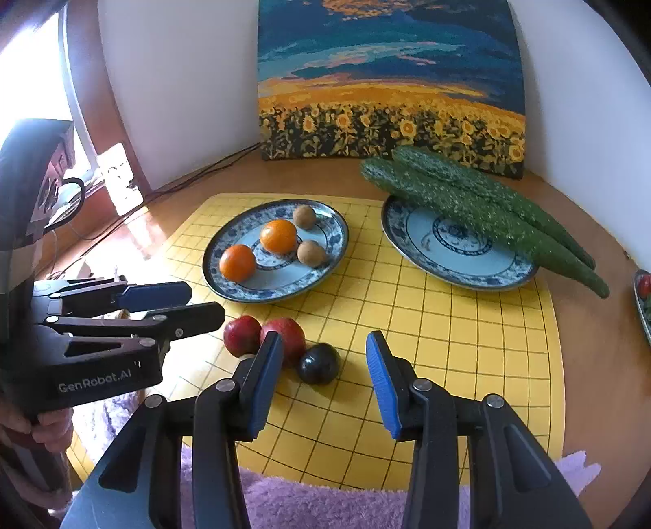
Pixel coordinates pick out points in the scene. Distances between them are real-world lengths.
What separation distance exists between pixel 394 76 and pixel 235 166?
34.8cm

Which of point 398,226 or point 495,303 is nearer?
point 495,303

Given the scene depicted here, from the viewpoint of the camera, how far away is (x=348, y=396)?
0.147 m

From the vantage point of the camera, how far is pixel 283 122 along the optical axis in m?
0.397

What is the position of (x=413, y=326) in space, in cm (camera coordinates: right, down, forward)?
(6.5, 4.0, 17.5)

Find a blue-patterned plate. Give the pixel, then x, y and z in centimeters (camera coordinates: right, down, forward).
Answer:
(334, 248), at (0.8, -2.3, 23.1)

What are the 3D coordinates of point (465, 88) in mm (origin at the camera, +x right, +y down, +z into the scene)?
(229, -301, 278)

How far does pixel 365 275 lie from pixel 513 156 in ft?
1.186

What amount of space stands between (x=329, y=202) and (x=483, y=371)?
248mm

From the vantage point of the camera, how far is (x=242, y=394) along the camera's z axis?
0.074 meters

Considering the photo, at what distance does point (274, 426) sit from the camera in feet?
0.451

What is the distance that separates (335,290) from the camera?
20.8 centimetres

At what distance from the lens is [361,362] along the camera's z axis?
0.163 meters

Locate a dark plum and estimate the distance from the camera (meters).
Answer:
[319,363], 0.140 meters

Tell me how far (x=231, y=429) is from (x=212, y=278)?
17.9cm

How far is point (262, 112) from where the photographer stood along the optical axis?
1.299 feet

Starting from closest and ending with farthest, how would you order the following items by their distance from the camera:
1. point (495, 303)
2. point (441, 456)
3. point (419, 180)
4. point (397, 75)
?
point (441, 456), point (495, 303), point (419, 180), point (397, 75)

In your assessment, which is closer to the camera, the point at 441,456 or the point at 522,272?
the point at 441,456

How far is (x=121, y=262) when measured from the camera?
292 mm

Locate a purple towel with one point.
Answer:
[325, 504]
